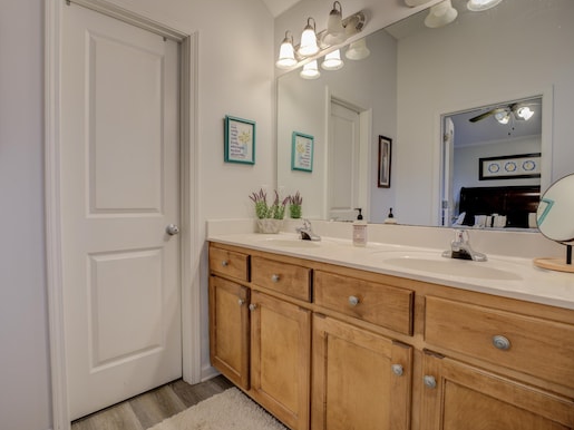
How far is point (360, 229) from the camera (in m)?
1.563
